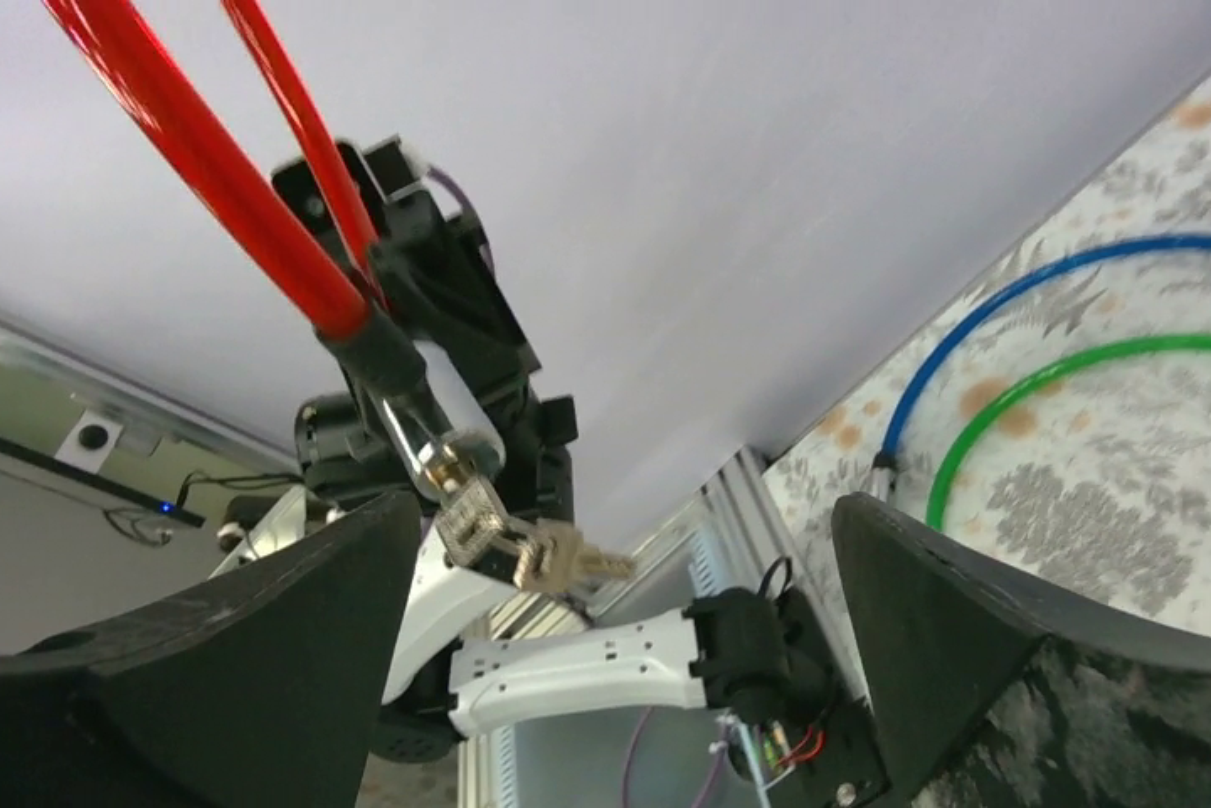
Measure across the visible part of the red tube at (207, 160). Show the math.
Real size ≈ 1.2 cm
Endpoints: (184, 179), (233, 140)
Size in the image = sqrt((233 - 184)^2 + (179 - 140)^2) = 63 px
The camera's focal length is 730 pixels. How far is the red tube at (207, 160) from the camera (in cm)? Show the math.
Depth = focal length * real size / size in the image = 730 * 1.2 / 63 = 13.9 cm
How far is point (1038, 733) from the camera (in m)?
0.074
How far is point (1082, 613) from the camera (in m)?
0.082
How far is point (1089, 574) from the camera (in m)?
0.513
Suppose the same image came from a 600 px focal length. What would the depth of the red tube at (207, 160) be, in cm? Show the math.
Depth = focal length * real size / size in the image = 600 * 1.2 / 63 = 11.4 cm
